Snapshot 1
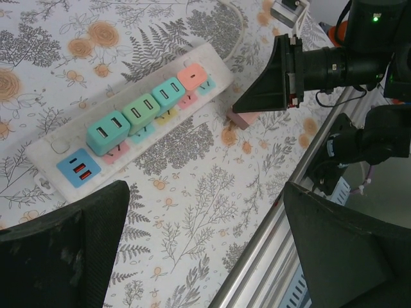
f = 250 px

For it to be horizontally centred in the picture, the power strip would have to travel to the right.
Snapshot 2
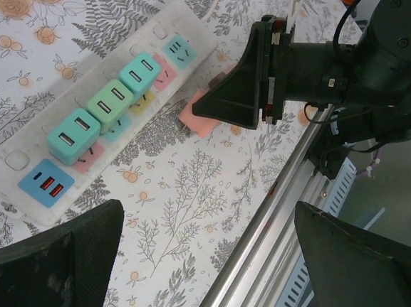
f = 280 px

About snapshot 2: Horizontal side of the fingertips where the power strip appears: left
